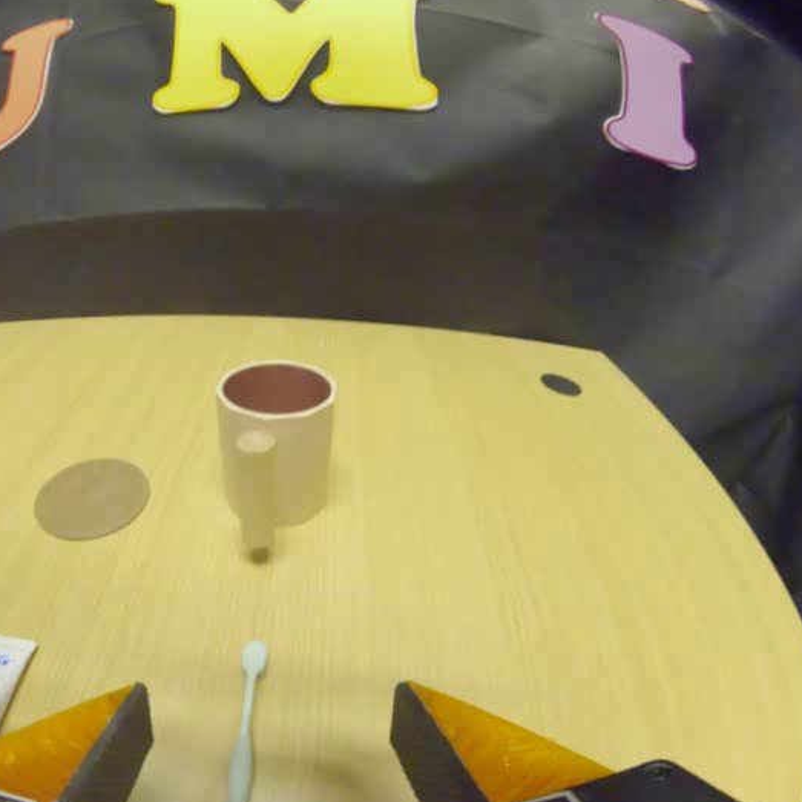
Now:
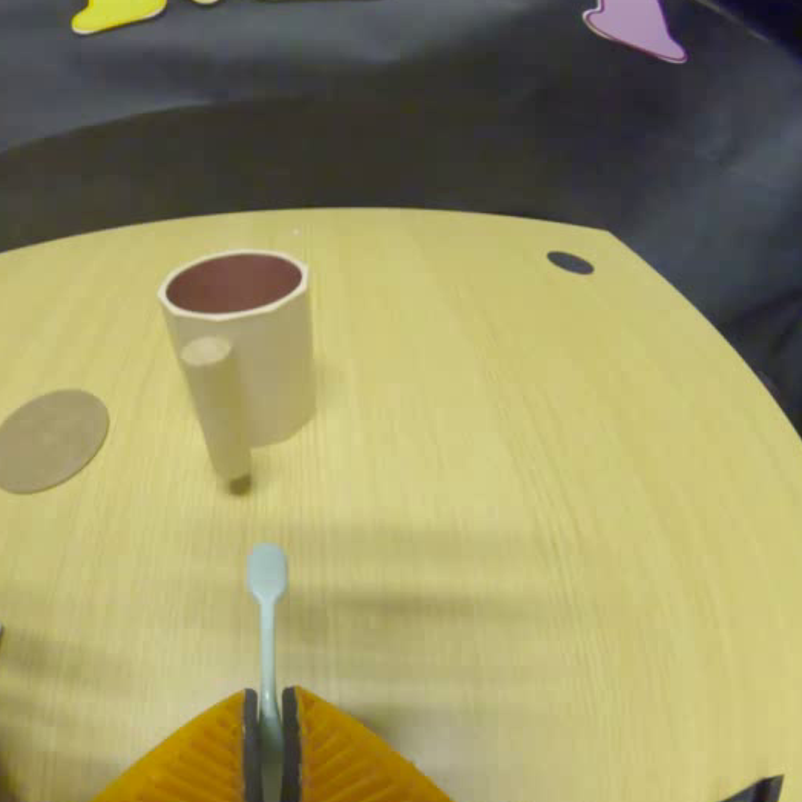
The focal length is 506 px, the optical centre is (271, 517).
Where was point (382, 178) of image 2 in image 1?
[405, 297]
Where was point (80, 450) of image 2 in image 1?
[123, 511]
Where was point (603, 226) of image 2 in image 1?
[596, 347]
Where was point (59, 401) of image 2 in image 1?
[105, 466]
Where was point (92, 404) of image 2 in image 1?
[136, 473]
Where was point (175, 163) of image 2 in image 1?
[226, 262]
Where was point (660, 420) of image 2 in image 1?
[623, 525]
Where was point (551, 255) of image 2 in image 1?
[544, 377]
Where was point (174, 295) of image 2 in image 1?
[228, 392]
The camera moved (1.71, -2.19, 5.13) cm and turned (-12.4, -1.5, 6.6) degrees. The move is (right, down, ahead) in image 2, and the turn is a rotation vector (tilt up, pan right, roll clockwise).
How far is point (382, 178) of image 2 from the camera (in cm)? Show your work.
Same point in image 1: (405, 297)
Lens distortion: too large to triangulate
Depth ≈ 45.6 cm
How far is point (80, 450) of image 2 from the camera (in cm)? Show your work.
Same point in image 1: (123, 511)
Lens distortion: too large to triangulate
Depth ≈ 30.4 cm
